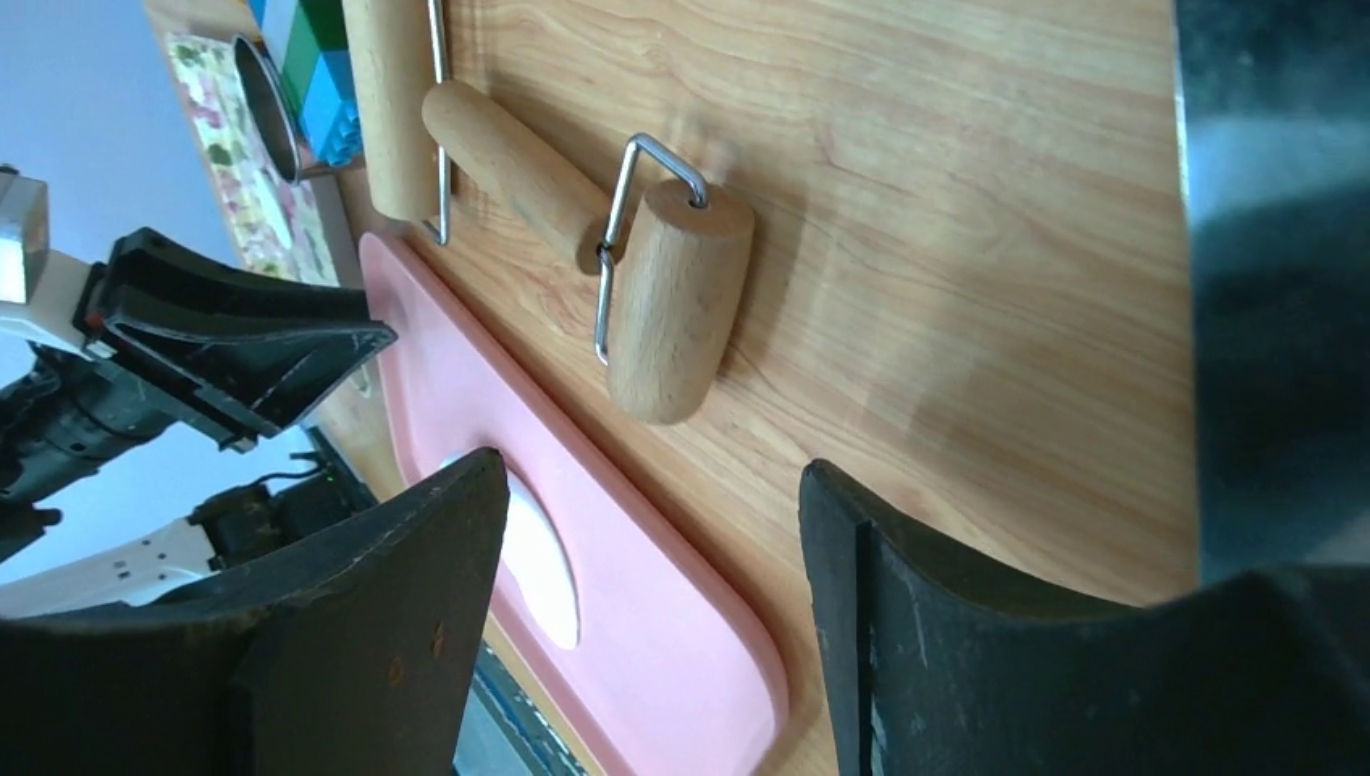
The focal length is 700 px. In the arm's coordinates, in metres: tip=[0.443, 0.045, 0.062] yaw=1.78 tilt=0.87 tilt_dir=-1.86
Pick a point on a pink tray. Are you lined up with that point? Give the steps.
Pink tray: at (668, 683)
Going straight down, the gripper lands at: (790, 391)
Error right in the picture ≈ -0.059 m
Error up in the picture ≈ -0.172 m
Picture right, in the arm's axes = (cos(yaw), sin(yaw)) = (cos(1.78), sin(1.78)) = (-0.208, 0.978)
Picture up, in the arm's axes = (-sin(yaw), cos(yaw)) = (-0.978, -0.208)
Move = error right · picture right + error up · picture up = -0.059 · (-0.208, 0.978) + (-0.172) · (-0.978, -0.208) = (0.180, -0.022) m
Goal = tip + move = (0.443, 0.045) + (0.180, -0.022) = (0.623, 0.023) m
Length of the move = √(0.180² + (-0.022)²) = 0.181 m
Lined up (within 0.02 m)? 0.181 ≥ 0.02, so no
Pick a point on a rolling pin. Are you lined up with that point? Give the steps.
Rolling pin: at (682, 274)
Going straight down, the gripper lands at: (790, 391)
Error right in the picture ≈ -0.013 m
Error up in the picture ≈ 0.033 m
Picture right, in the arm's axes = (cos(yaw), sin(yaw)) = (cos(1.78), sin(1.78)) = (-0.208, 0.978)
Picture up, in the arm's axes = (-sin(yaw), cos(yaw)) = (-0.978, -0.208)
Move = error right · picture right + error up · picture up = -0.013 · (-0.208, 0.978) + 0.033 · (-0.978, -0.208) = (-0.030, -0.020) m
Goal = tip + move = (0.443, 0.045) + (-0.030, -0.020) = (0.413, 0.025) m
Length of the move = √((-0.030)² + (-0.020)²) = 0.036 m
Lined up (within 0.02 m)? 0.036 ≥ 0.02, so no
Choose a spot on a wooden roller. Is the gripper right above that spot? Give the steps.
Wooden roller: at (501, 154)
Going straight down, the gripper lands at: (790, 391)
Error right in the picture ≈ -0.095 m
Error up in the picture ≈ 0.050 m
Picture right, in the arm's axes = (cos(yaw), sin(yaw)) = (cos(1.78), sin(1.78)) = (-0.208, 0.978)
Picture up, in the arm's axes = (-sin(yaw), cos(yaw)) = (-0.978, -0.208)
Move = error right · picture right + error up · picture up = -0.095 · (-0.208, 0.978) + 0.050 · (-0.978, -0.208) = (-0.029, -0.103) m
Goal = tip + move = (0.443, 0.045) + (-0.029, -0.103) = (0.414, -0.058) m
Length of the move = √((-0.029)² + (-0.103)²) = 0.107 m
Lined up (within 0.02 m)? 0.107 ≥ 0.02, so no
